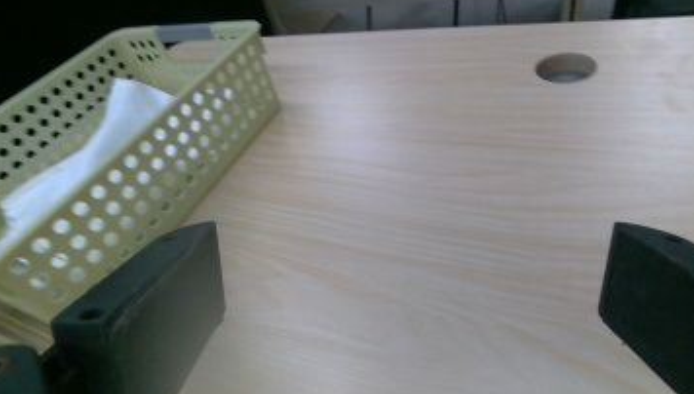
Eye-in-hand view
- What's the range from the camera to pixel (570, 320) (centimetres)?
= 21.0
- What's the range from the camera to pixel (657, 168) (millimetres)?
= 263
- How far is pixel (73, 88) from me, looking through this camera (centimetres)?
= 45.6
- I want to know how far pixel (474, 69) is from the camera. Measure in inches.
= 15.9
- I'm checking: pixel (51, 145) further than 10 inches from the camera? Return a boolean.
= true
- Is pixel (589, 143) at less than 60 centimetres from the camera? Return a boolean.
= true
